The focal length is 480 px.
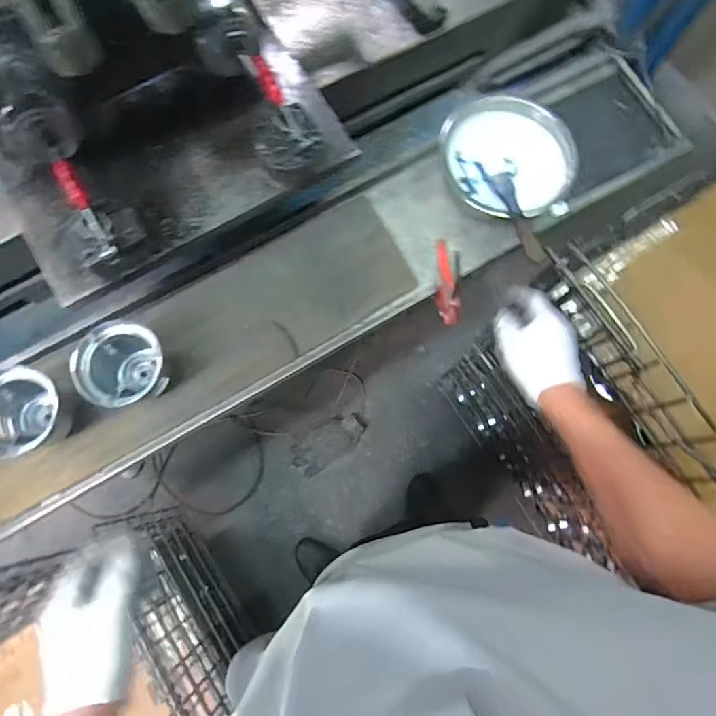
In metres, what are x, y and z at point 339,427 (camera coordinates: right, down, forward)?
(-0.051, 0.198, 1.355)

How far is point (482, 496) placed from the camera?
1.27 metres

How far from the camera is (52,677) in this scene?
0.36 m

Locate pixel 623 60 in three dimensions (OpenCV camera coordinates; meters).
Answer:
(0.393, -0.440, 0.704)

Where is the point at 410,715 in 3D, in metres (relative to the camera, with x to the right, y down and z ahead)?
(0.025, 0.169, 0.225)

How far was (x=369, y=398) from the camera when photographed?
4.533 ft

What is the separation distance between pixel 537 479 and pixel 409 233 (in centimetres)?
72.0

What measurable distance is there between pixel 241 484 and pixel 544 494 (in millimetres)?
793

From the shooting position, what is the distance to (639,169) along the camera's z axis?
2.162ft

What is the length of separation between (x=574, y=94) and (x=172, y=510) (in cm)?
115.8

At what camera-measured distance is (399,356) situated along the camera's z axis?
140.8cm

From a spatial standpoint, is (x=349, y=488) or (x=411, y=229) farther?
(x=349, y=488)

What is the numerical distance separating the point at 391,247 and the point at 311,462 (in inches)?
33.99

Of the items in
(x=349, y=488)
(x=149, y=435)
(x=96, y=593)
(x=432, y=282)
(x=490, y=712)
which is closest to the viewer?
(x=490, y=712)

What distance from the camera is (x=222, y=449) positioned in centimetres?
132.4

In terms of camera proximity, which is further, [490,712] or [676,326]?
[676,326]

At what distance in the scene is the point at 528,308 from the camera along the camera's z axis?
0.52 m

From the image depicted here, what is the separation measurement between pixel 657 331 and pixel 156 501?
108.8cm

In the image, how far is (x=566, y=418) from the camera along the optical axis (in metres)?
0.47

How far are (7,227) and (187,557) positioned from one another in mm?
754

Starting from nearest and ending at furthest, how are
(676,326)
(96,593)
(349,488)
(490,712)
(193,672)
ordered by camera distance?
1. (490,712)
2. (96,593)
3. (676,326)
4. (193,672)
5. (349,488)

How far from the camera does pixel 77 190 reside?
41.7 centimetres

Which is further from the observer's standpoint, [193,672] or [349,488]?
[349,488]
